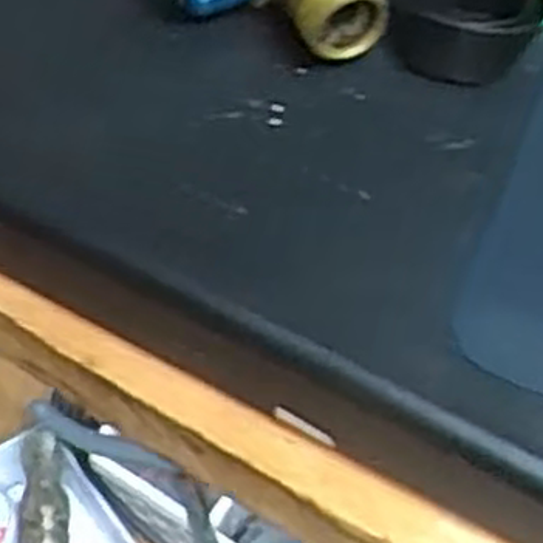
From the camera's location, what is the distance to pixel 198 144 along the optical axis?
20.4 centimetres

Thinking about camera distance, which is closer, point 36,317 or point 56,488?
point 36,317

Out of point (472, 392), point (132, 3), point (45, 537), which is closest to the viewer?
point (472, 392)

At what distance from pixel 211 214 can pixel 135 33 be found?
0.049 metres

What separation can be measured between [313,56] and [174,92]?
2.8cm

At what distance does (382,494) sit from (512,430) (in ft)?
0.090

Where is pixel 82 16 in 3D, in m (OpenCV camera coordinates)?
(-0.039, -0.052, 0.223)

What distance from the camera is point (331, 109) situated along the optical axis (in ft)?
0.685

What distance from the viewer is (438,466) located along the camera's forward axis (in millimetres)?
175

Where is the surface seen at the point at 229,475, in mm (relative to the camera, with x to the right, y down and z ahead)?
(-8, 37, 195)

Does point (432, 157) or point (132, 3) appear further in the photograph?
point (132, 3)

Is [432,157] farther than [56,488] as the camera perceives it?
No

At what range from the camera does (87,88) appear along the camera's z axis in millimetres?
210

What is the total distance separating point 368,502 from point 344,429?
0.043ft

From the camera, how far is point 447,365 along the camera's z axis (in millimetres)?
177

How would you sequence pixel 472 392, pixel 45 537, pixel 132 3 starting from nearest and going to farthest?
1. pixel 472 392
2. pixel 132 3
3. pixel 45 537

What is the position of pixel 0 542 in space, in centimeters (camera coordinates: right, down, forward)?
(-14.2, 14.3, 56.4)

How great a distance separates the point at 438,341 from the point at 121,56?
0.086 meters

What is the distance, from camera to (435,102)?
0.689 feet

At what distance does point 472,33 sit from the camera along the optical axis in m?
0.208

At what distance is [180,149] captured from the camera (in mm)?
204

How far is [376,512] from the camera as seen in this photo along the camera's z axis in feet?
0.602

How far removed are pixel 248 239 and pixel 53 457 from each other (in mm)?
401
